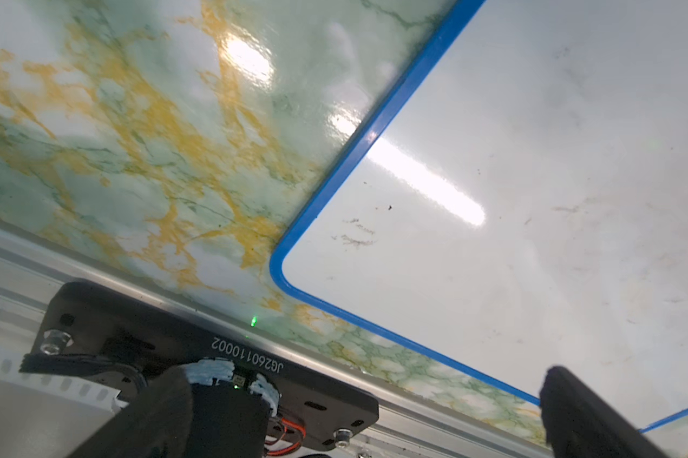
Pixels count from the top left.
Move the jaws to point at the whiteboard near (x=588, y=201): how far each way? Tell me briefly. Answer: The offset is 10 cm to the right and 1 cm up.
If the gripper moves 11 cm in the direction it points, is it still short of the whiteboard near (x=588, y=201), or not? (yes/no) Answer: No
